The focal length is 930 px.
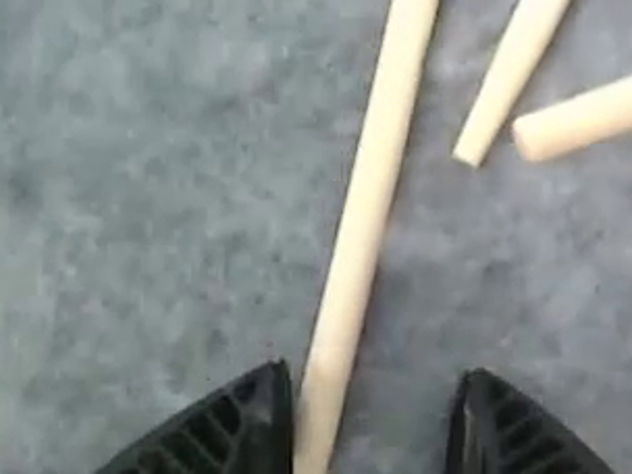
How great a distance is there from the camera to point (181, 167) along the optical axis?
0.437 ft

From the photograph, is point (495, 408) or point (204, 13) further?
point (204, 13)

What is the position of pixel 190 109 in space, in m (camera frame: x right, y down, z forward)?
(-0.018, -0.018, 0.134)

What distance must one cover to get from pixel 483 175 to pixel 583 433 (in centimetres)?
3.7

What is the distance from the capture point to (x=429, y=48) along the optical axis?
0.132m

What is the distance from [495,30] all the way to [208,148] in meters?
0.043

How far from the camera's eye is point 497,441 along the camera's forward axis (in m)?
0.107

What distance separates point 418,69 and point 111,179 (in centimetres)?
4.6

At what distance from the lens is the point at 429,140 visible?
0.425 feet

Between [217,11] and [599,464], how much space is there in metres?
0.081

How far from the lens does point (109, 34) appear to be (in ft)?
0.451

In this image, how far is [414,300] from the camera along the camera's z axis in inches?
4.99

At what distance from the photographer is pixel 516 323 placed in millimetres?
124

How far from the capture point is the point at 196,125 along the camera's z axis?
0.134 m

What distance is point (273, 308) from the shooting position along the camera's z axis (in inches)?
5.10

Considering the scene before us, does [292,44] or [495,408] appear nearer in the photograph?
[495,408]

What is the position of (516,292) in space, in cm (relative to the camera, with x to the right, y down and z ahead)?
(2.7, 0.7, 12.4)

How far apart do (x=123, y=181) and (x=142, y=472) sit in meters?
0.046

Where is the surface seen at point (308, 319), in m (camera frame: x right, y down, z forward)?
(-0.001, 0.011, 0.129)

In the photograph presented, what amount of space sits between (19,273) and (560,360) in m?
0.076
